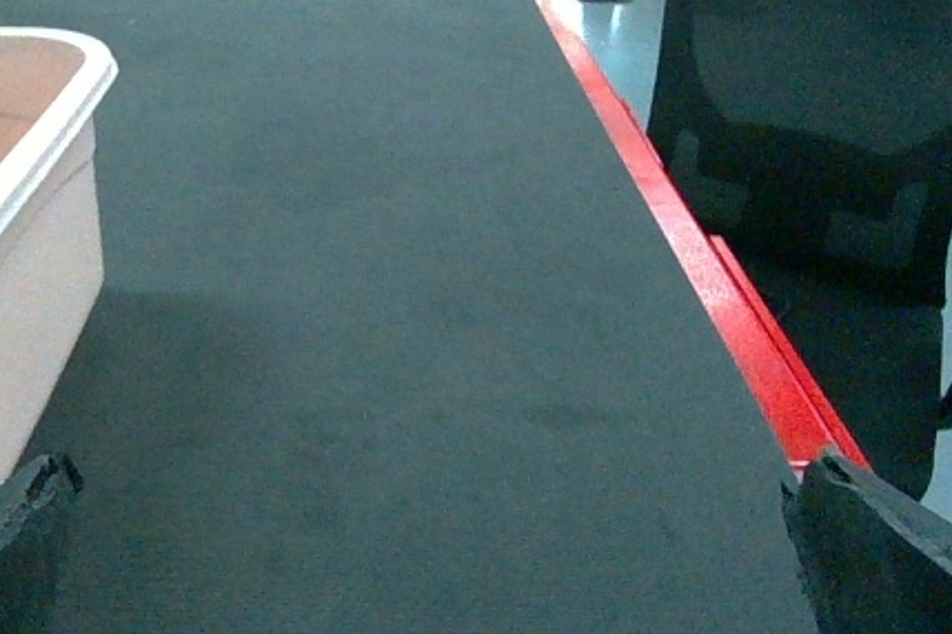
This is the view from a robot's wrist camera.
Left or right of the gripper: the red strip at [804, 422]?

right

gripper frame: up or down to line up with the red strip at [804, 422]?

down

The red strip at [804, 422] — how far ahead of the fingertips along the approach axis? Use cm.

26.9

